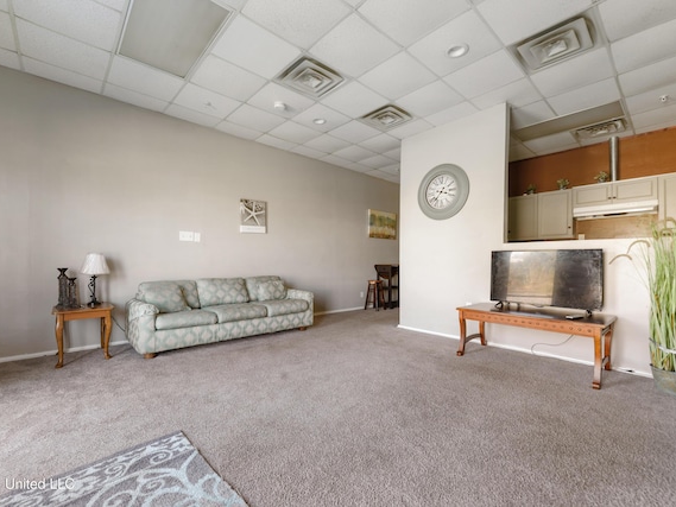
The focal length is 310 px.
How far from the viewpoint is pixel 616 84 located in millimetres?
3165

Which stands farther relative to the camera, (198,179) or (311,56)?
(198,179)

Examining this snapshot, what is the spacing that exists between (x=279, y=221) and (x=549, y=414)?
14.7 ft

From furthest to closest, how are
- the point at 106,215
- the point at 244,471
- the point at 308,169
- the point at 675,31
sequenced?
1. the point at 308,169
2. the point at 106,215
3. the point at 675,31
4. the point at 244,471

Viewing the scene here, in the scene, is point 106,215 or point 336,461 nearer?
point 336,461

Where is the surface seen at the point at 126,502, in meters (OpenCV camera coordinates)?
(-0.89, 1.06, 1.35)

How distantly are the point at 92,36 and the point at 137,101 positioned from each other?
3.86ft

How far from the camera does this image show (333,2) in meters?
2.33

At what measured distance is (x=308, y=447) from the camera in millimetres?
1725

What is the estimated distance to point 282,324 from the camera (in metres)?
4.27

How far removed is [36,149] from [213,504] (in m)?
4.05

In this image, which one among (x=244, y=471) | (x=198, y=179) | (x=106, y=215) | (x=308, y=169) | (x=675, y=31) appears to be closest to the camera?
(x=244, y=471)

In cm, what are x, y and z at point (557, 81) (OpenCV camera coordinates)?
(233, -182, 316)

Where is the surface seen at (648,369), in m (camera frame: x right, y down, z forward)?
(2.87, 1.08, 2.73)

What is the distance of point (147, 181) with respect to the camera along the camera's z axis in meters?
4.12

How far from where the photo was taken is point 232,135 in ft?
16.0

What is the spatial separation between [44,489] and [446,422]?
2.08 metres

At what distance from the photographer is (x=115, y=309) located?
3836 mm

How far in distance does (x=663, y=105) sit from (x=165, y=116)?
245 inches

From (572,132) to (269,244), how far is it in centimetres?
493

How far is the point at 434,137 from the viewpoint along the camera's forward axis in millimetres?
4420

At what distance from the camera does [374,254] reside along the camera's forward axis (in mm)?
6997
